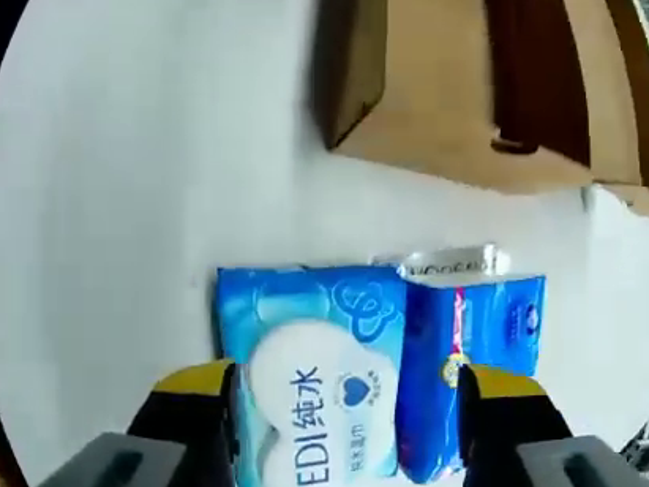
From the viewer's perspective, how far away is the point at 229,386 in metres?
0.09

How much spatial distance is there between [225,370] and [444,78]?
0.836ft

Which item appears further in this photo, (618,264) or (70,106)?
(618,264)

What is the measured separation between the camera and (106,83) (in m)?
0.18

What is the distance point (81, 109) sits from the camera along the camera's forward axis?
172mm

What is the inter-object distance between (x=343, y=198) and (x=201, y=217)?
0.302 ft

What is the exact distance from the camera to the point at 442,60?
0.23 meters

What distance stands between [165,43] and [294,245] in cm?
17.2

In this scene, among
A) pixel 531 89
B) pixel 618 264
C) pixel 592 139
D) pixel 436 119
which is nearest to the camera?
pixel 436 119

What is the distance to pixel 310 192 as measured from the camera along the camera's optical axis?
0.693 ft

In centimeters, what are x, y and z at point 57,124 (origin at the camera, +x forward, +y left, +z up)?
(16.7, 19.0, 7.9)

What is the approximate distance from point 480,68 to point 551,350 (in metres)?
0.28

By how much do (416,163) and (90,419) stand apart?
0.977 ft

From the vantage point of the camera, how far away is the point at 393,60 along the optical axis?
223 millimetres

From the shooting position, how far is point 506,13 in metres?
0.23

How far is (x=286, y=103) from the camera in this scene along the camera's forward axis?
0.21 meters

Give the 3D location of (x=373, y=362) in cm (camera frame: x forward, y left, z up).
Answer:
(16.2, -2.5, -6.1)

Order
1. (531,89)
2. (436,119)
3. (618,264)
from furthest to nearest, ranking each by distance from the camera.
(618,264), (531,89), (436,119)

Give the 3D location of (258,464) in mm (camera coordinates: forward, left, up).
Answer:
(148, 36, -119)

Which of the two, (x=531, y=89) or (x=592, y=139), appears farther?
(x=531, y=89)

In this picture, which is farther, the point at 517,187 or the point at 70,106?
the point at 517,187

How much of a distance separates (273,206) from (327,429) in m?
0.13

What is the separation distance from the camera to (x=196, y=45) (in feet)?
0.62
